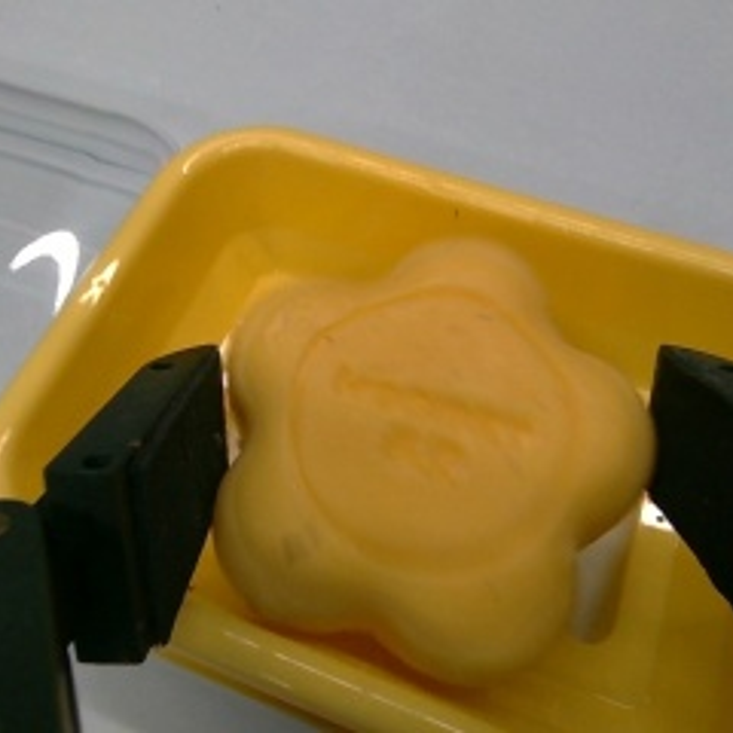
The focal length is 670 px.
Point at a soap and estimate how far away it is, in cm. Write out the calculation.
Position in the image: (444, 462)
Opposite edges: (231, 381), (618, 515)
Apparent span = √((618 - 231)² + (515 - 381)²) = 410 px
Physical span ≈ 5.7 cm
Distance = focal length · physical span / apparent span = 670 · 5.7 / 410 = 9.3 cm
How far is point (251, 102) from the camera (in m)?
0.184
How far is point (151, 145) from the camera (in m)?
0.176
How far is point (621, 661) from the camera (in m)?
0.112
